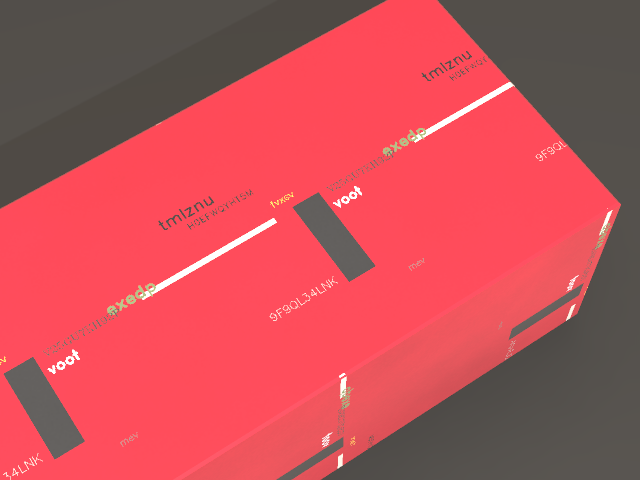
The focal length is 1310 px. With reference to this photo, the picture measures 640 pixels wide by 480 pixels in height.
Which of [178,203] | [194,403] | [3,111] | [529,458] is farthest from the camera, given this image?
[3,111]

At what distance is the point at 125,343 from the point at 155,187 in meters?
0.045

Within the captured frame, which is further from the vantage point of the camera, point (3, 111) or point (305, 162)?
point (3, 111)

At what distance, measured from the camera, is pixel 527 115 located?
0.353 m

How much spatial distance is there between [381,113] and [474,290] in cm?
5.8

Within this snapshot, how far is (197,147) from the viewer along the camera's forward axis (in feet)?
1.144

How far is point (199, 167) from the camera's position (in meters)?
0.346

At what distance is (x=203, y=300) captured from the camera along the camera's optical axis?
327 mm

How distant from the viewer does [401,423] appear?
0.379 m

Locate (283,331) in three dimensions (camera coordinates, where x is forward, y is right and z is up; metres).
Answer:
(0.323, -0.009, -0.023)

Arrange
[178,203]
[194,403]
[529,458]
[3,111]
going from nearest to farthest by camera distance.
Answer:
[194,403]
[178,203]
[529,458]
[3,111]

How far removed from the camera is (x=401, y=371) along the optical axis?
0.341 metres

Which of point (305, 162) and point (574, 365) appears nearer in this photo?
point (305, 162)

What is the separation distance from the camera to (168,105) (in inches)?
17.20

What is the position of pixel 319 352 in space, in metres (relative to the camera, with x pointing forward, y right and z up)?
(0.320, 0.000, -0.027)

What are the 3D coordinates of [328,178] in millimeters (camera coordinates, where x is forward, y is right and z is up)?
(344, 2, 16)

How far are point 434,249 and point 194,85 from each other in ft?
0.457

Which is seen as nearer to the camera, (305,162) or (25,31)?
(305,162)

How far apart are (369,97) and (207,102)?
0.044m

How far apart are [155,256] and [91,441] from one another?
51 millimetres

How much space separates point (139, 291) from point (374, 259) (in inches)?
2.35

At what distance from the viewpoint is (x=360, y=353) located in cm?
32.0

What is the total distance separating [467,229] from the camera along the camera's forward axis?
337 mm
